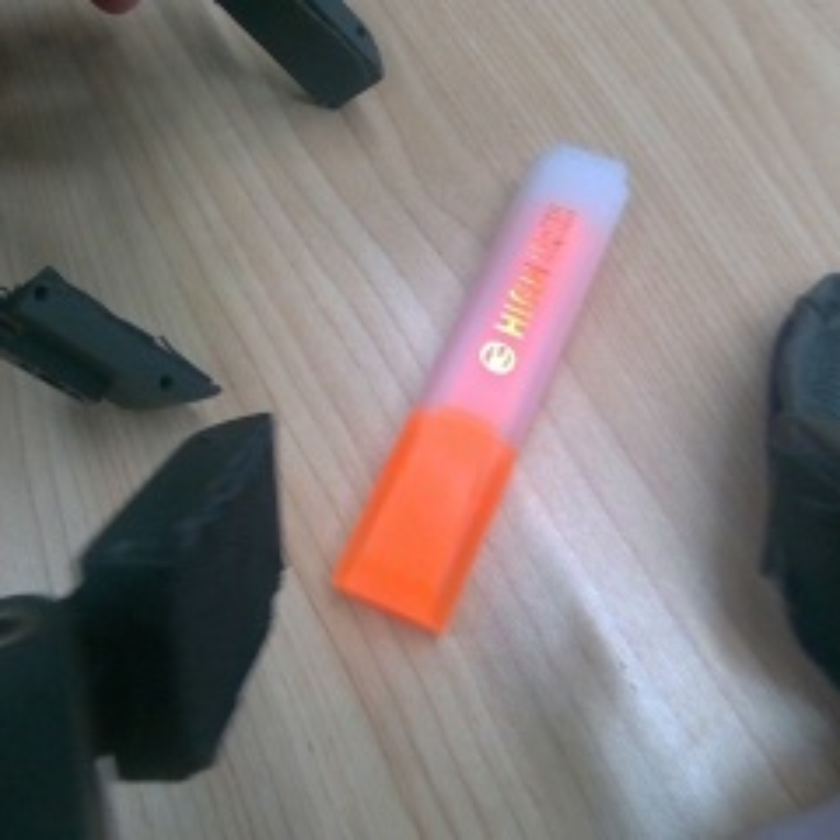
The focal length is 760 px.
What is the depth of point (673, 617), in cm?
15.4
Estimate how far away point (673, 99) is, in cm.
21.1
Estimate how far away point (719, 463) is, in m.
0.167
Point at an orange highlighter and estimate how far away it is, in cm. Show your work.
Pixel: (439, 484)
Edges: (443, 360), (538, 403)
Apparent span = sqrt((538 - 443)^2 + (403 - 360)^2) = 104 px
True span ≈ 2.2 cm
Distance = focal length * true span / apparent span = 760 * 2.2 / 104 = 16.1 cm
